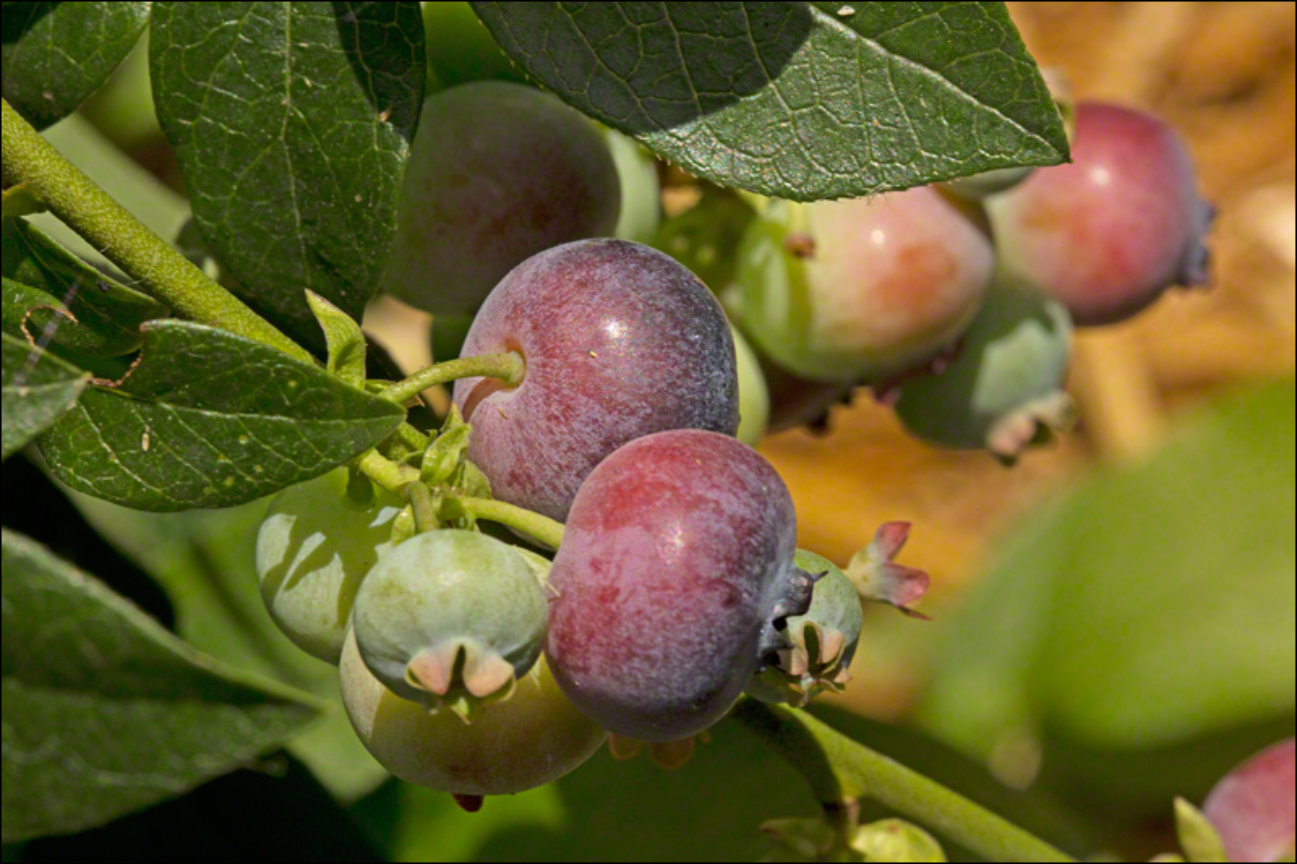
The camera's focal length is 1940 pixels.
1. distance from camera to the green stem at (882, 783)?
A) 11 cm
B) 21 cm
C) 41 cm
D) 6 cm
A
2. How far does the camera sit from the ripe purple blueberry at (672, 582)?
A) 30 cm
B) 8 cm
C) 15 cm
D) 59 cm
B
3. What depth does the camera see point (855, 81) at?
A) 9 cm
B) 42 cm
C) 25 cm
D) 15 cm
A
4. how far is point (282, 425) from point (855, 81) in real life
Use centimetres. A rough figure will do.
3 cm
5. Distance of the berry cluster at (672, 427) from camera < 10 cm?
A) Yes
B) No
A
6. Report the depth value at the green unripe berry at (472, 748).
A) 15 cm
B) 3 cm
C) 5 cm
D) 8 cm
D
